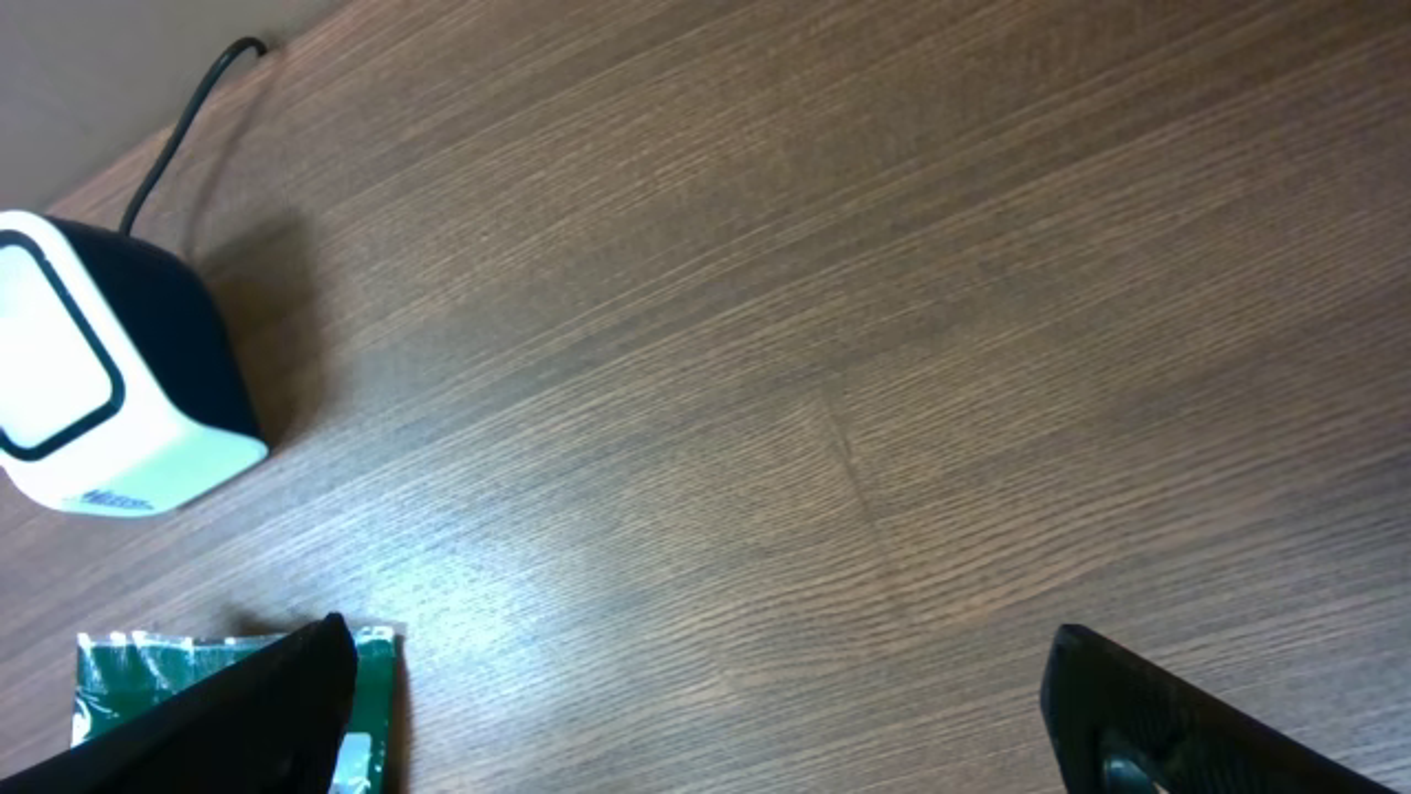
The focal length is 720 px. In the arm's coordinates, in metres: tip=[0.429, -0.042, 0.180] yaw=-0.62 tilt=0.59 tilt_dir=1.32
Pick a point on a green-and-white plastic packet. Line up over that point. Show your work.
Green-and-white plastic packet: at (139, 664)
Where the gripper would land: (813, 542)
Offset right in the image: about -0.337 m
Offset up in the image: about -0.071 m
Image right, in the arm's axes = (cos(yaw), sin(yaw)) = (cos(-0.62), sin(-0.62)) = (0.814, -0.581)
Image up, in the arm's axes = (-sin(yaw), cos(yaw)) = (0.581, 0.814)
Move = offset right * image right + offset up * image up = -0.337 * (0.814, -0.581) + (-0.071) * (0.581, 0.814) = (-0.316, 0.138) m
Goal = tip + move = (0.429, -0.042) + (-0.316, 0.138) = (0.113, 0.096) m
Distance to move = sqrt((-0.316)^2 + 0.138^2) = 0.345 m
Lined up before moving (within 0.02 m)? 0.345 >= 0.02, so no
